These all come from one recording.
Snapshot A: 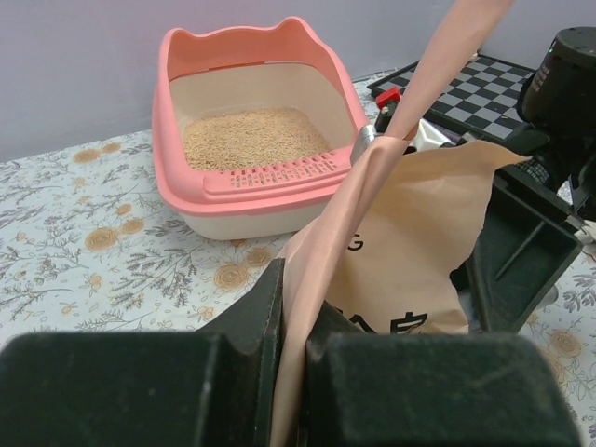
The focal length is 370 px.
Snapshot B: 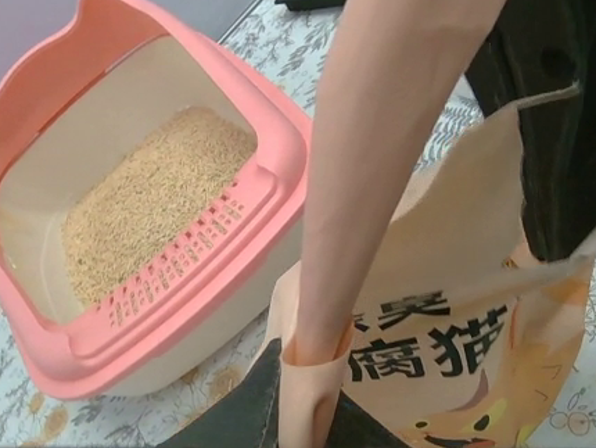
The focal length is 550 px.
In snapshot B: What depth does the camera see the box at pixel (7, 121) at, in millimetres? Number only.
535
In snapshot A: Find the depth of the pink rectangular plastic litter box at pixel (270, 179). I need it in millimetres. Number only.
398
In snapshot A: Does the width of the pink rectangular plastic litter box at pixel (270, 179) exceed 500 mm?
no
